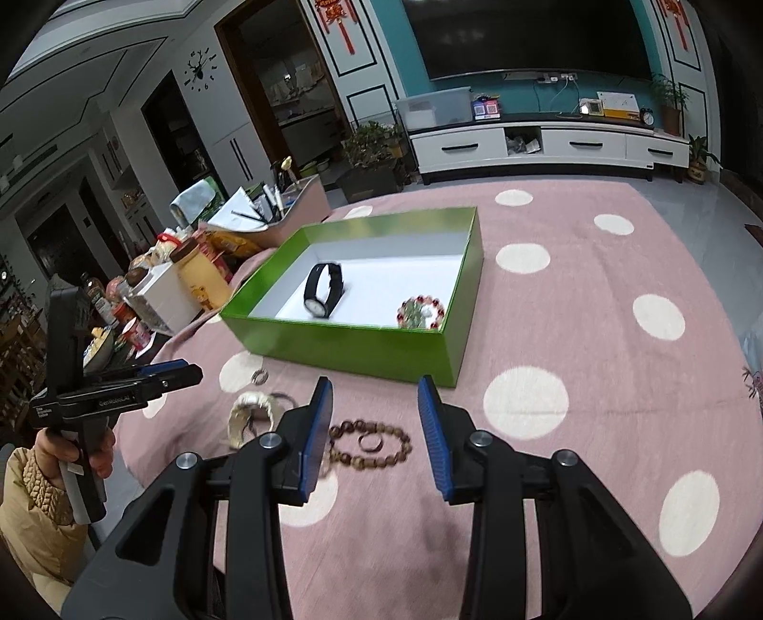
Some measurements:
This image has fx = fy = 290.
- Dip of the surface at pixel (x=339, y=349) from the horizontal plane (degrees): 89 degrees
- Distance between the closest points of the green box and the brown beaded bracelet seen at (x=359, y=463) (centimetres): 4.2 cm
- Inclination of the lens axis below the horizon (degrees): 39 degrees
